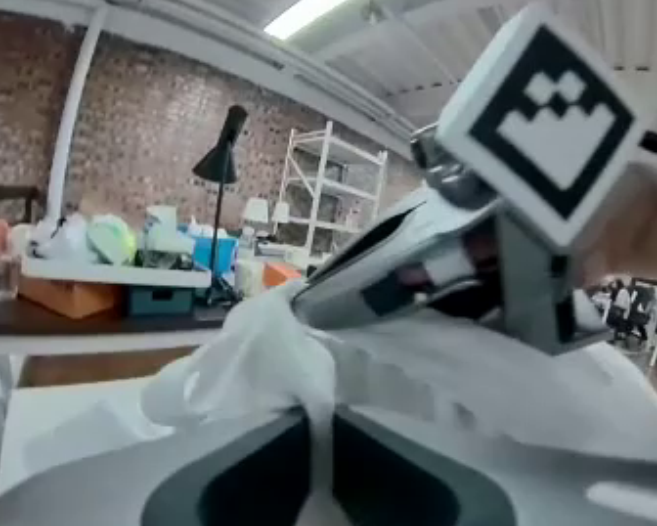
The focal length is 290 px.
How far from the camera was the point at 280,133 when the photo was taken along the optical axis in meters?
3.06

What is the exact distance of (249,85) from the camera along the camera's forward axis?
2704 mm

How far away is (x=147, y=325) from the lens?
1.770 feet

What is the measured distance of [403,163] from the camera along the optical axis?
4619 mm

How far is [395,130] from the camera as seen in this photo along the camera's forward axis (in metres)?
4.00

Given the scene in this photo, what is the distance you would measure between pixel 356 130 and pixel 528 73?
4.05 metres

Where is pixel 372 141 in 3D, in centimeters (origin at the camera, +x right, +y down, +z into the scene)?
(63.7, -172.4, 403.5)

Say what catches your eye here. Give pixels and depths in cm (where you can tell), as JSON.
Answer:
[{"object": "black desk lamp", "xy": [229, 145], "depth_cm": 70.4}, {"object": "pillowcase", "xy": [262, 341]}]

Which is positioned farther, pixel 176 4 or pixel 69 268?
pixel 176 4

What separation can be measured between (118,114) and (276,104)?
63.38 inches

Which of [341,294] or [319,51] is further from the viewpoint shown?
[319,51]

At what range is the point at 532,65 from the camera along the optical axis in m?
0.08

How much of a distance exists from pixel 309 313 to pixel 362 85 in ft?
13.75

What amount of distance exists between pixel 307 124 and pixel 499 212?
3.57 meters

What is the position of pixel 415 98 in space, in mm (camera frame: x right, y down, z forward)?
(1150, -2130, 3515)

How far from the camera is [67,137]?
5.446 ft

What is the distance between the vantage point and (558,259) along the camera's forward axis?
105mm

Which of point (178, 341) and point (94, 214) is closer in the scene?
point (178, 341)
